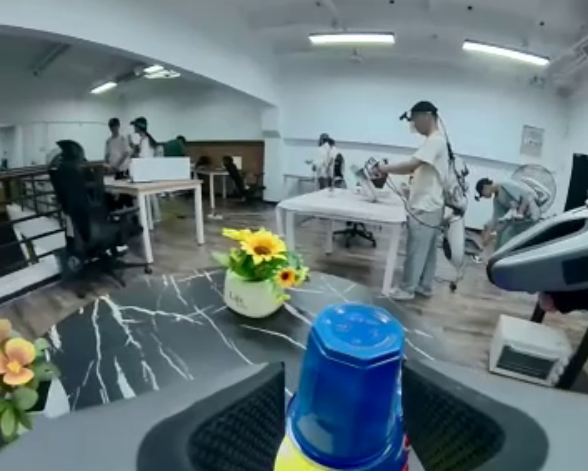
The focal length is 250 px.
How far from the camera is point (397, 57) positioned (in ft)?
13.054

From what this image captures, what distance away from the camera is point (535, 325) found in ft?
3.390

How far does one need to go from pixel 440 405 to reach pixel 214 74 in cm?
443.6

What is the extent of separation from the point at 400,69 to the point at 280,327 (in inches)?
208.56

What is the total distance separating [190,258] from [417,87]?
4764mm

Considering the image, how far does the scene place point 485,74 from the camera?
3.460 metres

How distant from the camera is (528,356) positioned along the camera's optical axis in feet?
2.932

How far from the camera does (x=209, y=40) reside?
10.476 ft

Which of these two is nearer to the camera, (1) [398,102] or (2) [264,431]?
(2) [264,431]

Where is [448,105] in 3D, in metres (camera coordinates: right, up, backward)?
(2.828, 2.514, -3.891)

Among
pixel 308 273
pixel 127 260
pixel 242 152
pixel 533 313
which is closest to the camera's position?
pixel 308 273

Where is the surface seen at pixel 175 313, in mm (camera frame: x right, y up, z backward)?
(-251, -161, -508)

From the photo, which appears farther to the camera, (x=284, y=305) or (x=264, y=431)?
(x=284, y=305)

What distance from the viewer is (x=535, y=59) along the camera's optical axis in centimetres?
213.1

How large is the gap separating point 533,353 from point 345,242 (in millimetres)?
2681

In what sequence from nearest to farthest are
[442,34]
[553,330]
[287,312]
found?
[287,312], [553,330], [442,34]

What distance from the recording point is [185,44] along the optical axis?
2896mm

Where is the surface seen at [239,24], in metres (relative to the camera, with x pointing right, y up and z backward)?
(-1.046, 3.507, -3.555)

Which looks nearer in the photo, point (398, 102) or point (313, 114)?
point (398, 102)

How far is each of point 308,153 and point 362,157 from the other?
3.625 ft

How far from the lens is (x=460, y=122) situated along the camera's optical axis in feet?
12.777

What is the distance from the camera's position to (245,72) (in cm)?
404.7

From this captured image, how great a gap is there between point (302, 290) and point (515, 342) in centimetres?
123.4
